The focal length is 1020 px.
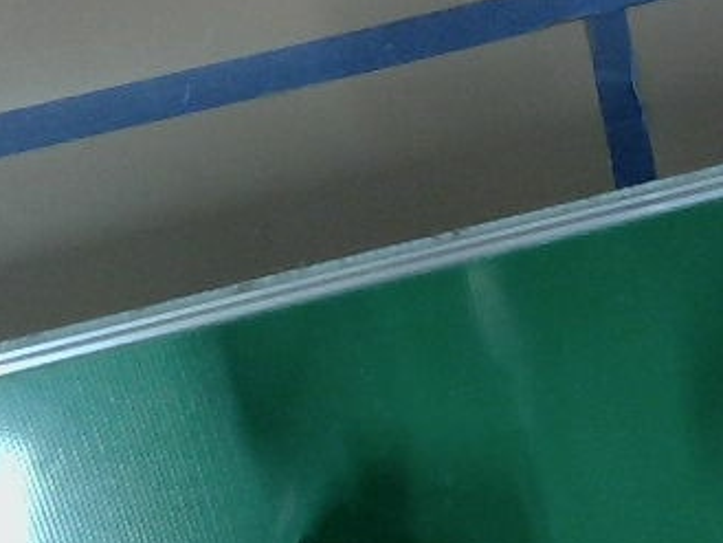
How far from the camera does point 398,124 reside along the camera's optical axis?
9.54 inches

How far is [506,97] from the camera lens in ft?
0.795

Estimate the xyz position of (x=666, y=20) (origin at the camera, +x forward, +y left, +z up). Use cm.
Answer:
(24.1, -7.2, 5.9)

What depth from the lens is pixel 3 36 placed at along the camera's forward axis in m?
0.236

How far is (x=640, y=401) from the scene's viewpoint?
18.2cm

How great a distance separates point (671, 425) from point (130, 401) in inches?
3.76

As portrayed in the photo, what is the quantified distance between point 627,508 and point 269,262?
0.103 meters

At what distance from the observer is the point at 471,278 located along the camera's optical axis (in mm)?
178

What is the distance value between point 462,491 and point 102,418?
0.065m

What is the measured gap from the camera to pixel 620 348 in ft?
0.592

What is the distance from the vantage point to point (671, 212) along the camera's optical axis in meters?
0.177

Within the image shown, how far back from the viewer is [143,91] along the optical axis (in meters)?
0.239

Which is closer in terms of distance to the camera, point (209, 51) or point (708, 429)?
point (708, 429)

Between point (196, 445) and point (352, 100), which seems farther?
point (352, 100)

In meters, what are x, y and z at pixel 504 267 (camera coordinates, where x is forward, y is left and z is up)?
(0.177, -0.025, 0.001)

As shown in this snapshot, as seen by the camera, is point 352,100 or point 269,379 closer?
point 269,379

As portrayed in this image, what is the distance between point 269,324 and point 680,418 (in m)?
0.074

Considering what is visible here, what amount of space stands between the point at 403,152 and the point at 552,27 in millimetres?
46

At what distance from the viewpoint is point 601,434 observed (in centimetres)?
18.3

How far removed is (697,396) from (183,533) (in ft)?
0.310

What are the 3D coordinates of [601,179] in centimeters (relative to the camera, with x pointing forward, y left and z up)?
(24.6, -5.7, 2.2)
